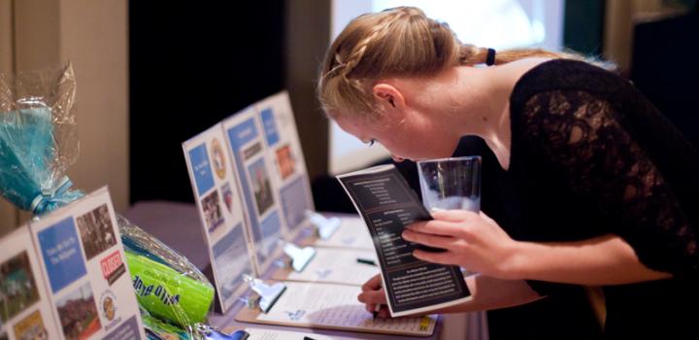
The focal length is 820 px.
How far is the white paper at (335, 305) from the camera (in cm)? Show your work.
Edge pixels: (258, 314), (434, 330)
Physical size ~ 34.6 cm
Apparent size = sqrt((434 - 258)**2 + (330 - 314)**2) = 177 px
Depth = focal length * physical size / apparent size = 820 * 34.6 / 177 = 160.3 cm
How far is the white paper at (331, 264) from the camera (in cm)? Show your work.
Edge pixels: (283, 262), (379, 270)
Physical size ~ 22.2 cm
Apparent size = sqrt((379 - 283)**2 + (270 - 262)**2) = 96 px
Depth = focal length * physical size / apparent size = 820 * 22.2 / 96 = 189.6 cm
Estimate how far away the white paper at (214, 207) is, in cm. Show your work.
Edge pixels: (201, 132), (240, 294)
Physical size ~ 34.1 cm
Apparent size = sqrt((240 - 201)**2 + (294 - 132)**2) = 167 px
Depth = focal length * physical size / apparent size = 820 * 34.1 / 167 = 167.4 cm
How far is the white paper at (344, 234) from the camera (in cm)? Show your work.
Edge pixels: (314, 243), (373, 247)
Physical size ~ 15.5 cm
Apparent size = sqrt((373 - 314)**2 + (247 - 243)**2) = 59 px
Depth = focal length * physical size / apparent size = 820 * 15.5 / 59 = 215.4 cm
